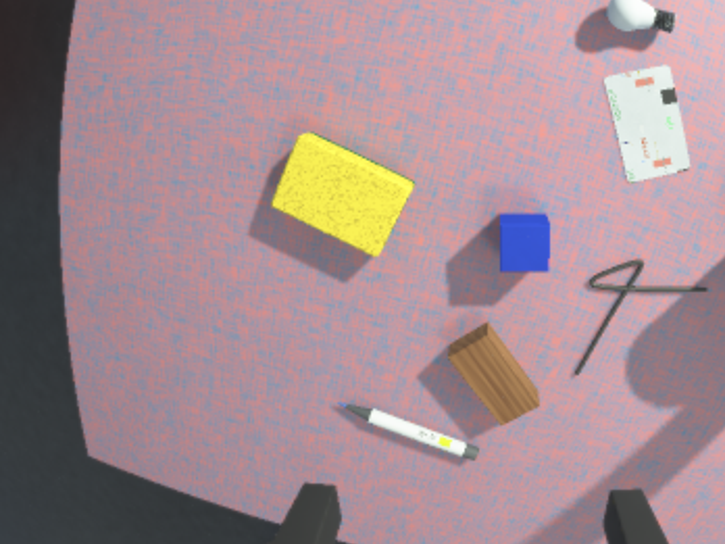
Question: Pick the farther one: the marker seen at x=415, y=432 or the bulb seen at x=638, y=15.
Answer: The marker.

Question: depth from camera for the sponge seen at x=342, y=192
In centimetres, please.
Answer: 41.1 centimetres.

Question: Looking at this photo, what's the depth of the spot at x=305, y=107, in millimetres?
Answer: 423 millimetres.

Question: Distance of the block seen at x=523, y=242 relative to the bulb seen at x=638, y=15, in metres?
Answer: 0.190 metres.

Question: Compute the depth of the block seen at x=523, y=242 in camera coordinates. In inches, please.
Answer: 15.0 inches.

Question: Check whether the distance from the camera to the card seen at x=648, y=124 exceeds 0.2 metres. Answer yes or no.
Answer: Yes.

